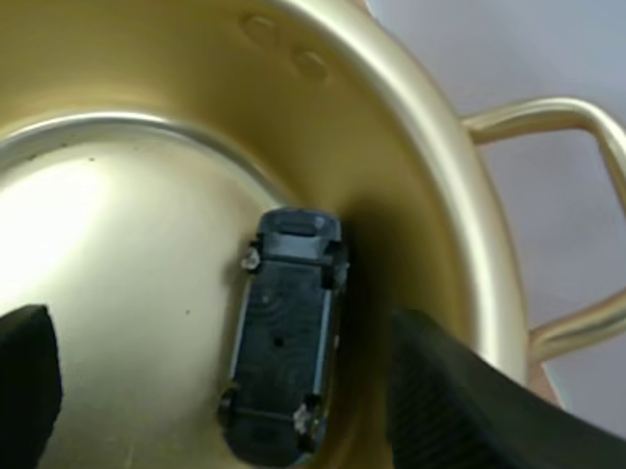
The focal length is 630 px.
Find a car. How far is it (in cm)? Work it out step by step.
Location: (289, 334)
Edge pixels: (264, 467), (303, 209)
Size in pixels = sqrt((303 - 264)^2 + (467 - 209)^2) = 261 px
Real size ≈ 6.6 cm
Distance from the camera = focal length * real size / size in pixels = 630 * 6.6 / 261 = 15.9 cm
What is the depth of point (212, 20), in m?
0.152
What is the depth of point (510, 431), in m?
0.069
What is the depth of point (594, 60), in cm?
15.3
